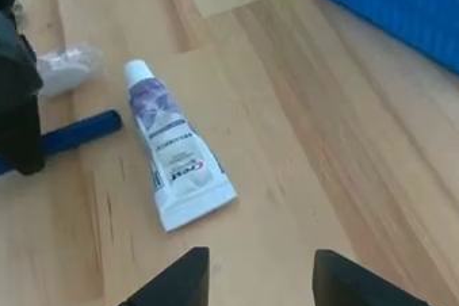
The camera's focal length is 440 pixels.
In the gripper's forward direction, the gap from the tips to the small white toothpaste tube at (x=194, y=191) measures four inches.
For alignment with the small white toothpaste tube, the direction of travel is left.
